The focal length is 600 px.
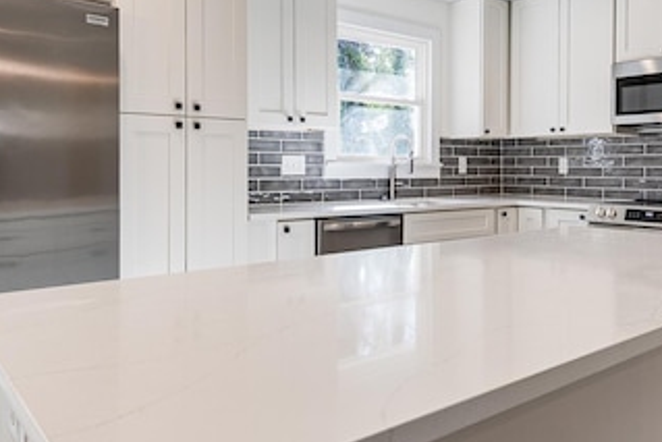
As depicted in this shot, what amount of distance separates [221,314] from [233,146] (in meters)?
1.83

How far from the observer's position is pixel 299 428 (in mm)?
602

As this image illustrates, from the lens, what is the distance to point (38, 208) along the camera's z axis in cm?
226

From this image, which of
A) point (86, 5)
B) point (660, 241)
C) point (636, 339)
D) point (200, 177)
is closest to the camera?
point (636, 339)

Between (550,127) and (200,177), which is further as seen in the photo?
(550,127)

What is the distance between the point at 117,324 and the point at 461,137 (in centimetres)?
385

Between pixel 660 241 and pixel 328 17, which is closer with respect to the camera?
pixel 660 241

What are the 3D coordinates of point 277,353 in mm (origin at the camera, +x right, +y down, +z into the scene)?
(-70, 178, 842)

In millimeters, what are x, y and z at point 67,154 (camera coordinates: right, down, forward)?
(-974, -258, 2296)

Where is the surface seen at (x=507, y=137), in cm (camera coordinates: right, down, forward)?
(141, -67, 459)

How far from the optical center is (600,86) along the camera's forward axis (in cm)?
381

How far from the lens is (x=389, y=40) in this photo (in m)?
4.16

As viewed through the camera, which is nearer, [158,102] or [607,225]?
[158,102]

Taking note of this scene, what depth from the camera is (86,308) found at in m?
1.12

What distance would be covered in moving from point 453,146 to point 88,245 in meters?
3.01

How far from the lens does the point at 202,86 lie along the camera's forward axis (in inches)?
106

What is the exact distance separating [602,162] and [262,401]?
409 centimetres

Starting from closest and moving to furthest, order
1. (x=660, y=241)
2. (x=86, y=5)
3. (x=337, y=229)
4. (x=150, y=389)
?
(x=150, y=389) → (x=660, y=241) → (x=86, y=5) → (x=337, y=229)

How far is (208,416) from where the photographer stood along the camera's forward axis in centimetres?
64

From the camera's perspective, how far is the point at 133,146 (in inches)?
99.2

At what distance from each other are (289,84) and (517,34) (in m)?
2.04

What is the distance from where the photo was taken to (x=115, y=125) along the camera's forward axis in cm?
239

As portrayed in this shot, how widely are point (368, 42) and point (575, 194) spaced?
1.92 meters
